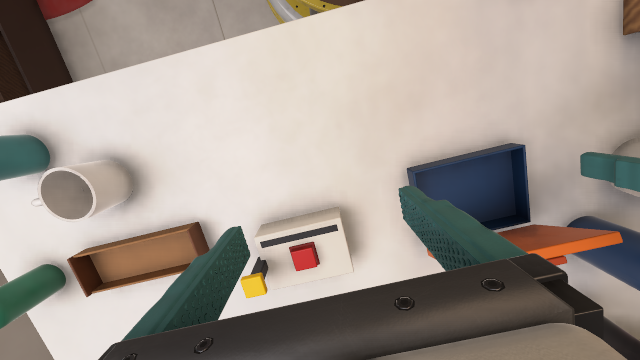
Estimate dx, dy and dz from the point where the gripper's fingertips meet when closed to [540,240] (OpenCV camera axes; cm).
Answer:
(25.1, 4.0, 11.8)

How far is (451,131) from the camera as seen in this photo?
15.45 inches

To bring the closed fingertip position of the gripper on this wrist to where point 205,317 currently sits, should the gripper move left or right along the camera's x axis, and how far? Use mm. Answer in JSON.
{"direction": "left", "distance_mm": 53}

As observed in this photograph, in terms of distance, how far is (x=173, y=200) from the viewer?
0.418m

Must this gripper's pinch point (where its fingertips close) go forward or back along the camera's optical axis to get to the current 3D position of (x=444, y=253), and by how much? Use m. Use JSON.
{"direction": "back", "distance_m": 0.066}

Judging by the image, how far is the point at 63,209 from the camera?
14.04 inches

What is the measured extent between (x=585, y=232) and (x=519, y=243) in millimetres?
65

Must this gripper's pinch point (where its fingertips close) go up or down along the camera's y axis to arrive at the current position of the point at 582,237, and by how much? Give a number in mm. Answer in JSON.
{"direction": "down", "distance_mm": 31}

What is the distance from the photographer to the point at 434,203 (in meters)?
0.137

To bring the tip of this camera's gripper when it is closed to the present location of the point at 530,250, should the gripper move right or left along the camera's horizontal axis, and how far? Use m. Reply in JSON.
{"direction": "right", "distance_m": 0.219}

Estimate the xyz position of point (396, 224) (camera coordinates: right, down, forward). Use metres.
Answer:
(0.124, 0.072, 0.427)

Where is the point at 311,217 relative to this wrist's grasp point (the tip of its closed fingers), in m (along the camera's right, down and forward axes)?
(-0.014, 0.027, 0.217)

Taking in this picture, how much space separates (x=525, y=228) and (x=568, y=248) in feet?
0.360

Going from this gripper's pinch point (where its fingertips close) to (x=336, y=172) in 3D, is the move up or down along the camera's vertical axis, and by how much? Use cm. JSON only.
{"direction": "up", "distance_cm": 4.1}

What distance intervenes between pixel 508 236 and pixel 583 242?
0.085 meters

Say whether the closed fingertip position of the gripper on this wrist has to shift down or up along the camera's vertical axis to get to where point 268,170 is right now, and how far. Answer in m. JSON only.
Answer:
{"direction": "up", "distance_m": 0.045}

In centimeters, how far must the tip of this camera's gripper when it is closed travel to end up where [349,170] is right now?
23.2

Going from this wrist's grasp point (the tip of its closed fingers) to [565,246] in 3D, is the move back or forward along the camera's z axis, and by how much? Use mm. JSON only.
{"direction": "forward", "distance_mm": 89}

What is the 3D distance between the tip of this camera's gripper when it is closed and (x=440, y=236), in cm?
8.4

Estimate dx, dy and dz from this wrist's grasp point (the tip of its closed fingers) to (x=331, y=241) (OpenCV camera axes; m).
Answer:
(0.015, 0.059, 0.196)
